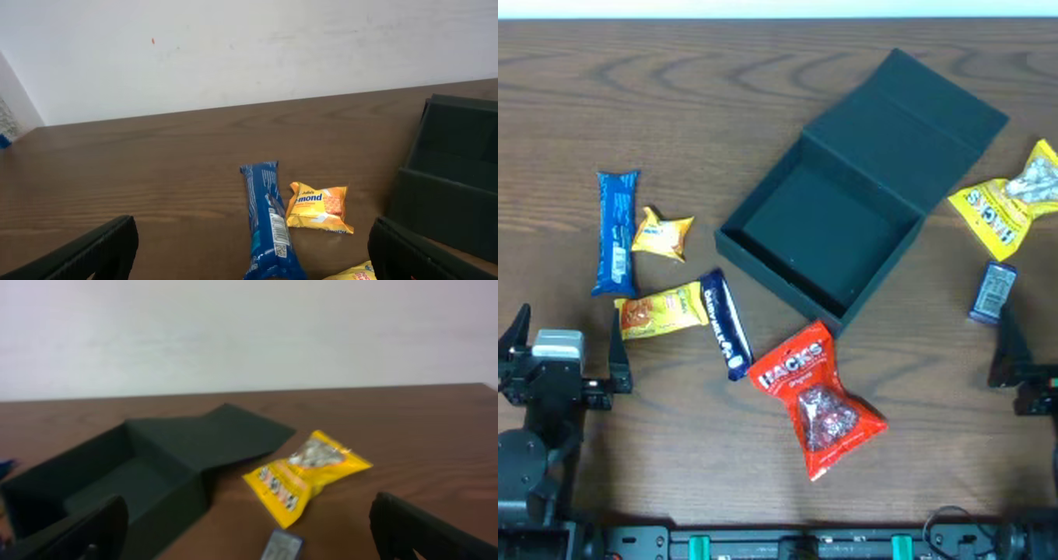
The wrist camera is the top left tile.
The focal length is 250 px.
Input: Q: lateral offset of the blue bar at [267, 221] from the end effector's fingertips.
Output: right: 1.7 cm
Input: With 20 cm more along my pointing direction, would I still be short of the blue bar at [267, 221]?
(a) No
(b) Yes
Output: a
